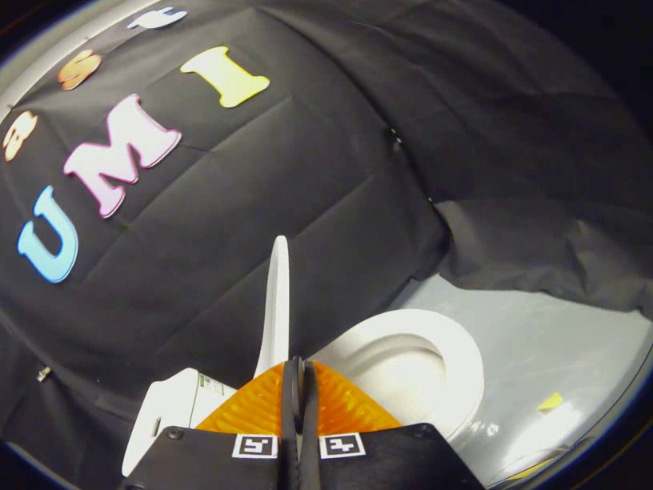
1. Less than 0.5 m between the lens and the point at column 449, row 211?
No.
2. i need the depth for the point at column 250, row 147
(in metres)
0.643 m.
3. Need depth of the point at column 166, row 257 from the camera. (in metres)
0.638 m.
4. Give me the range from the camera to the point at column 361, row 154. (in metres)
0.751 m.
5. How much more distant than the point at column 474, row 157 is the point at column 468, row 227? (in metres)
0.211 m.
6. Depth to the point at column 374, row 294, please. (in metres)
0.864 m.
